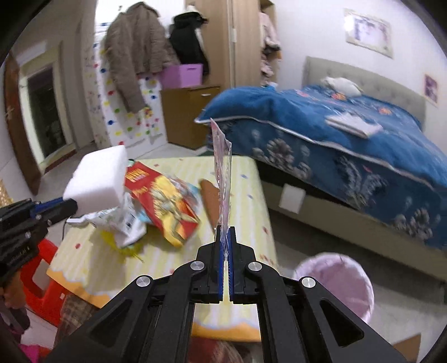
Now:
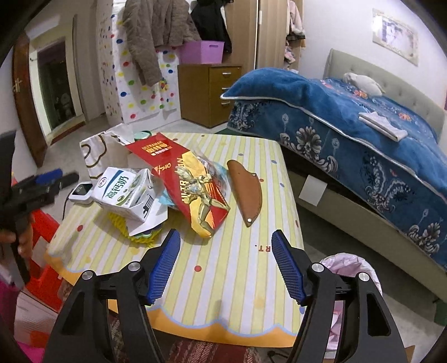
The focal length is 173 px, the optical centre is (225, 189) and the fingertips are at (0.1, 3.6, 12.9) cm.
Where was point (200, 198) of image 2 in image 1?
[172, 214]
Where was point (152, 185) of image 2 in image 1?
[132, 206]
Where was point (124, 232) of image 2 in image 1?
[114, 246]
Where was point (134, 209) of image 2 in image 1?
[120, 227]
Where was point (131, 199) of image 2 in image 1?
[117, 218]
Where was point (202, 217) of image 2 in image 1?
[174, 229]
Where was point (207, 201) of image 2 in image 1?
[178, 216]
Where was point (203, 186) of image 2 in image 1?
[174, 204]
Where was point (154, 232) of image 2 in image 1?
[136, 244]
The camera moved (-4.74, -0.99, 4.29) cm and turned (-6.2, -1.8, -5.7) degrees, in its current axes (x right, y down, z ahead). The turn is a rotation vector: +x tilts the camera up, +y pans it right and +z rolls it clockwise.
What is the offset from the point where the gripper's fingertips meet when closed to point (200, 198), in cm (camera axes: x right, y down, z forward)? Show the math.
Match in image 1: (172, 214)
Lens distortion: too large to triangulate
Depth ~ 24.0 cm
Right of the camera = (x - centre x) * depth / focal length = (200 - 225) * 24.0 / 173 = -3.5 cm
Down from the camera = (y - centre y) * depth / focal length = (198 - 189) * 24.0 / 173 = 1.2 cm
Offset = (right, down, depth) - fingertips = (-3.5, 1.2, 24.0) - (0.1, 3.6, 12.9) = (-3.6, -2.4, 11.1) cm
Between the fingers? no
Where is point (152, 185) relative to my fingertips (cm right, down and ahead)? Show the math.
Match in image 1: (132, 206)
Lens distortion: too large to triangulate
Depth ~ 21.6 cm
Right of the camera ~ -9.8 cm
Down from the camera ~ -0.6 cm
Offset = (right, down, depth) - fingertips = (-9.8, -0.6, 21.6) - (0.1, 3.6, 12.9) = (-9.9, -4.2, 8.7) cm
Between the fingers? no
